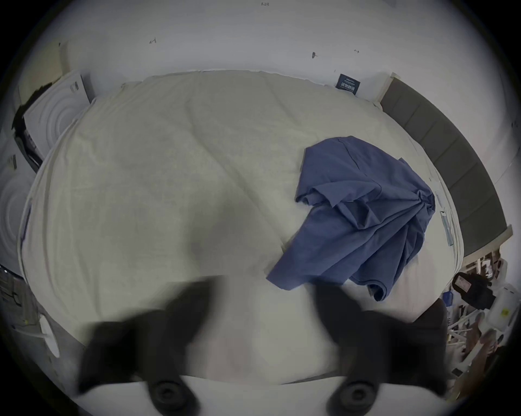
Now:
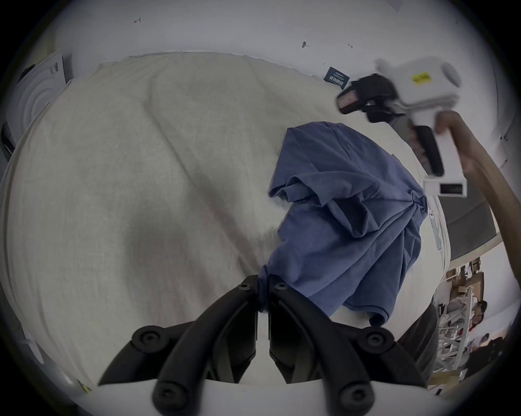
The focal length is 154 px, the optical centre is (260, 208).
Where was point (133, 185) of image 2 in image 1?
[198, 196]
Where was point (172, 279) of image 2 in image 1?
[234, 258]
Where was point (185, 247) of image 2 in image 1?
[242, 237]
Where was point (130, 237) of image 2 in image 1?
[201, 232]
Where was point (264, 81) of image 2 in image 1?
[283, 101]
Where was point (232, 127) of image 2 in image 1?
[265, 151]
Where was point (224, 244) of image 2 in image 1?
[268, 234]
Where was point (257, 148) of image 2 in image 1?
[285, 167]
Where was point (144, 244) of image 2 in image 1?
[213, 236]
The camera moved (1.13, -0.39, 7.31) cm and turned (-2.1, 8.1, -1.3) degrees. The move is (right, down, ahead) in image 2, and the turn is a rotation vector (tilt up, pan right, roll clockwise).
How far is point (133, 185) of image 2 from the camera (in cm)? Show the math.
Match in image 1: (198, 196)
Lens distortion: too large to triangulate
Depth ≈ 11.9 cm
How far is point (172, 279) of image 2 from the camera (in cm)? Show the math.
Match in image 1: (234, 258)
Lens distortion: too large to triangulate
Depth ≈ 10.1 cm
